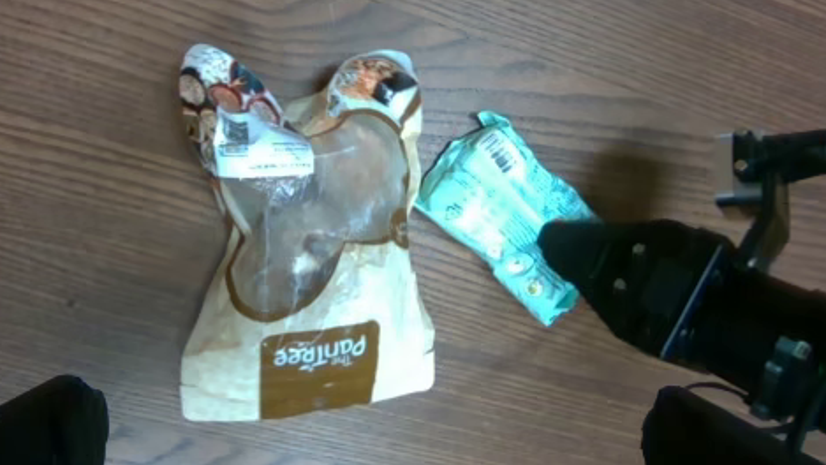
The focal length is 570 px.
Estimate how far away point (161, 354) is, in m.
0.340
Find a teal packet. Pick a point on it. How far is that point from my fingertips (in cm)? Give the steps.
Where the fingertips would meet: pixel (364, 412), depth ≈ 9.5 cm
Teal packet: pixel (492, 196), depth ≈ 34.5 cm
Ahead = object depth - fingertip depth = 34.5 - 9.5 = 25.0 cm
Right of the fingertips ≈ 7.4 cm
Down from the fingertips ≈ -4.2 cm
Distance = √(ahead² + right² + down²) = √(25.0² + 7.4² + (-4.2)²) = 26.4 cm
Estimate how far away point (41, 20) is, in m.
0.315
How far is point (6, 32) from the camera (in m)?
0.312
